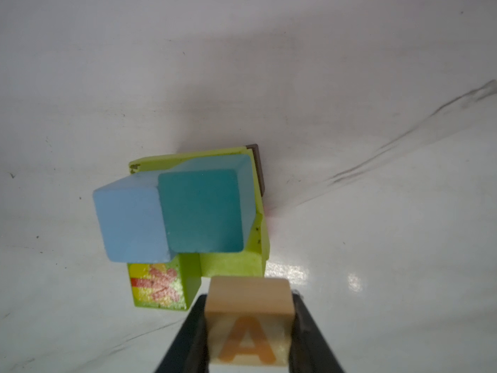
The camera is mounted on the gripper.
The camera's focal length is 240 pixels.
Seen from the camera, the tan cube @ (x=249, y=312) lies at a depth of 79 mm.
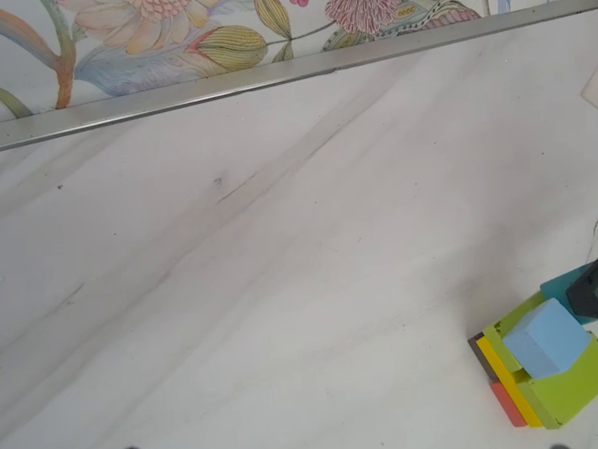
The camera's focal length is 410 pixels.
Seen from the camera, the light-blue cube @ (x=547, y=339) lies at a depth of 230 mm.
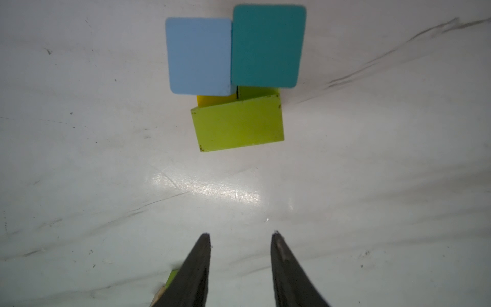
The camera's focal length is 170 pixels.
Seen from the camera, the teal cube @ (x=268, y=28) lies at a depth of 71 mm.
